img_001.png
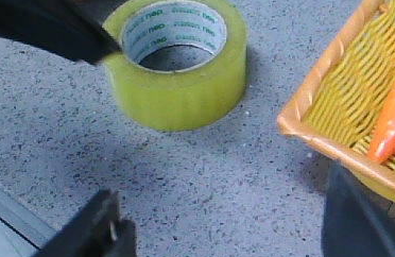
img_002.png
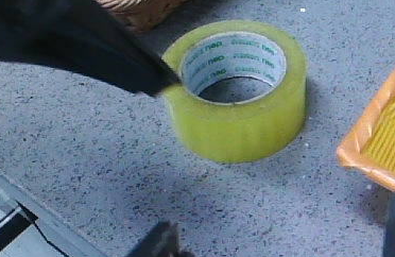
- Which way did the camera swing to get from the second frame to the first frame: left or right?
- right
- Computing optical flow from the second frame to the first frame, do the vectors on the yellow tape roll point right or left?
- left
